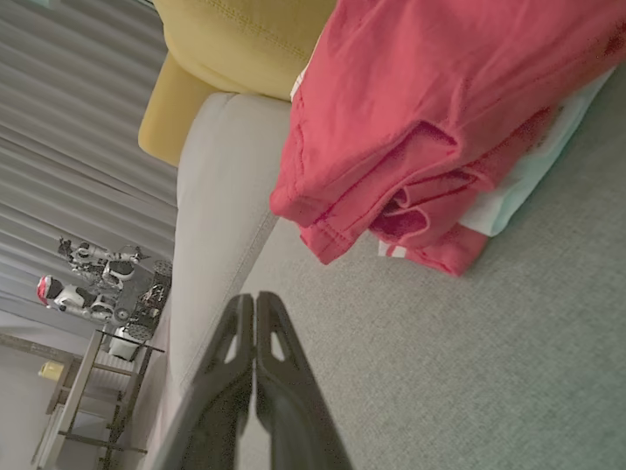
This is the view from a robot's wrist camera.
Hey, which is nearer the camera, point (106,157) or point (490,35)? Answer in a sentence.
Answer:
Point (490,35) sits closer.
How far from the camera would you say point (40,87) is? No need to be exact. Answer in a sentence.
Answer:
I'd say 329 cm.
Depth estimate for point (258,314), please. No need to be exact. Tell me briefly.
Answer:
9 cm or so.
Give the depth of point (10,291) relative to the camera. No need to be exact. Tell me briefly.
Answer:
365 cm or so.
For this image, determine the depth of point (380,108). No need to be exact. Tell me briefly.
Answer:
Maybe 19 cm.
At what distance from the camera does point (86,278) appear? No need to be exact. Tell me briefly.
Answer:
Maybe 354 cm.
